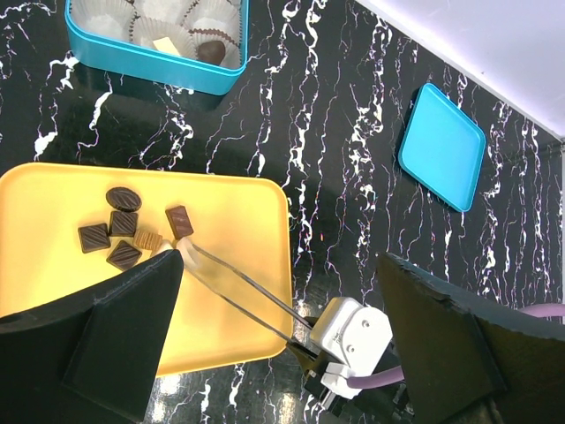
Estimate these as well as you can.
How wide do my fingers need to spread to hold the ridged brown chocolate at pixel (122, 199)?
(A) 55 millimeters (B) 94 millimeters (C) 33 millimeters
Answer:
(C) 33 millimeters
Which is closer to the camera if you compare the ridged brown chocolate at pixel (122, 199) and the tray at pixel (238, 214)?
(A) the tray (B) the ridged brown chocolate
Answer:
(B) the ridged brown chocolate
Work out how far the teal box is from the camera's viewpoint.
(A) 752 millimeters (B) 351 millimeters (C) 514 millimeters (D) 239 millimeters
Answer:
(B) 351 millimeters
